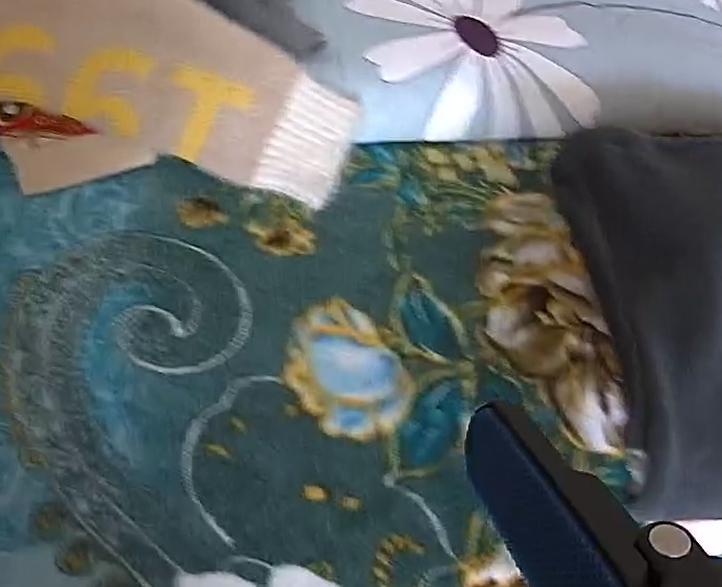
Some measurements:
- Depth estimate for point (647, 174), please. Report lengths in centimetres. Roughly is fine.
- 32 centimetres
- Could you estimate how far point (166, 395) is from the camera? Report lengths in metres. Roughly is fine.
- 0.34 metres
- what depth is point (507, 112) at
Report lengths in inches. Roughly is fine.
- 18 inches
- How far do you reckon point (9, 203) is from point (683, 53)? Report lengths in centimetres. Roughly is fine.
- 58 centimetres
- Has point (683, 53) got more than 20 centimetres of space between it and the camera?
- yep
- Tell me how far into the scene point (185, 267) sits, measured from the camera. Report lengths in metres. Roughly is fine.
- 0.39 metres
